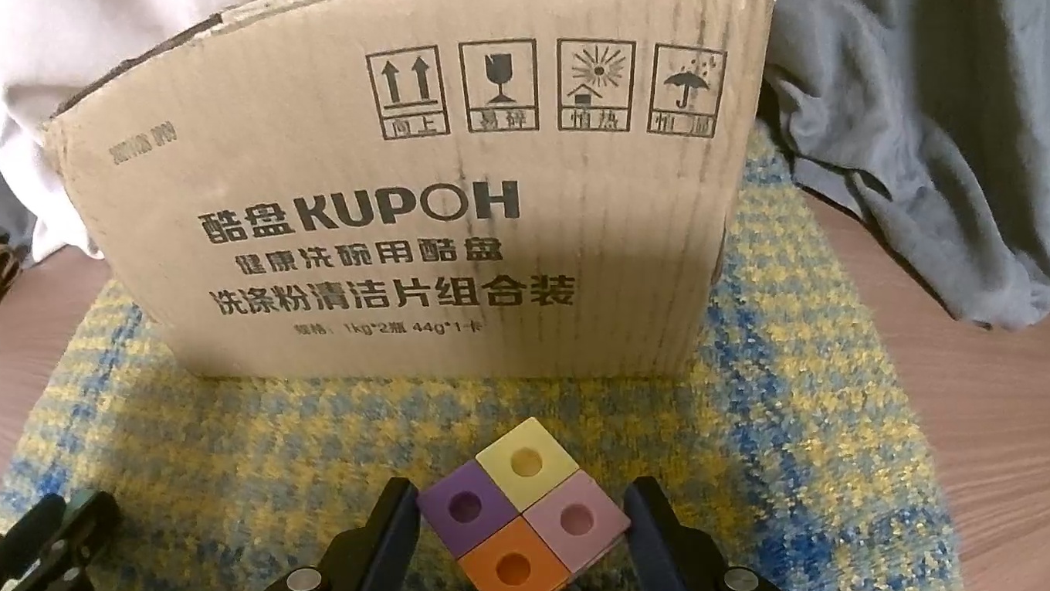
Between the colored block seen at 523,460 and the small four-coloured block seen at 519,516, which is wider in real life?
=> the small four-coloured block
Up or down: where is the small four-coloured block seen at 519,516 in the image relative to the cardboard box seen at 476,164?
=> down
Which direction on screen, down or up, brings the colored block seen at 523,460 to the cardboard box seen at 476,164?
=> up
